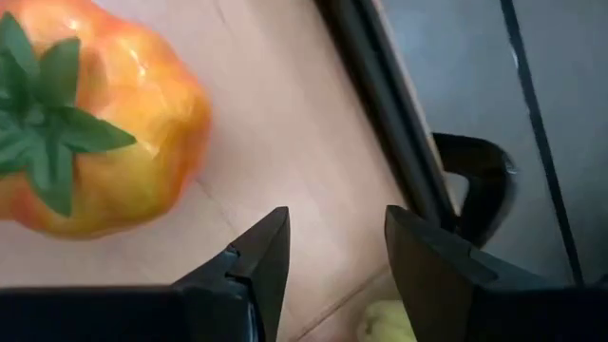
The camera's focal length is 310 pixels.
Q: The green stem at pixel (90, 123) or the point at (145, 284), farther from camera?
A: The point at (145, 284) lies farther out.
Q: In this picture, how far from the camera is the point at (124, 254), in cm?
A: 14.8 centimeters, roughly.
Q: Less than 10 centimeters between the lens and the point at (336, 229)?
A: no
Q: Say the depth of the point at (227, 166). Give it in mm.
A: I'd say 159 millimeters.
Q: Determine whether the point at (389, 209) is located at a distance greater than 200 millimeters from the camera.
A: no
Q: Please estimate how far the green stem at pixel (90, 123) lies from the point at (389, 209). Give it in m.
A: They're about 0.091 meters apart.
